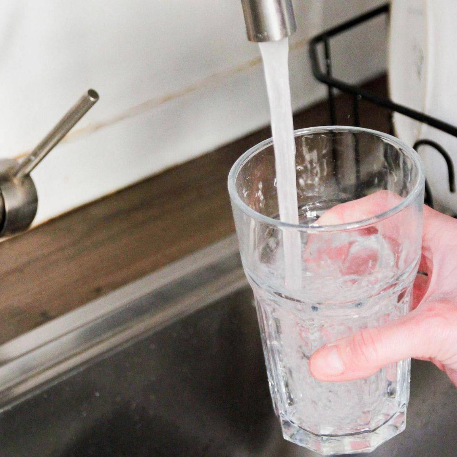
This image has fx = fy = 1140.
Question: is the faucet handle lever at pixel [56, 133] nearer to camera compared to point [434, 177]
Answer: Yes.

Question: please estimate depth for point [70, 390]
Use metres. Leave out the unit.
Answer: 0.590

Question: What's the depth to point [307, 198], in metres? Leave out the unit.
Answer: 0.547

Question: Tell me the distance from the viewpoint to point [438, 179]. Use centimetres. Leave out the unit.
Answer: 67.2

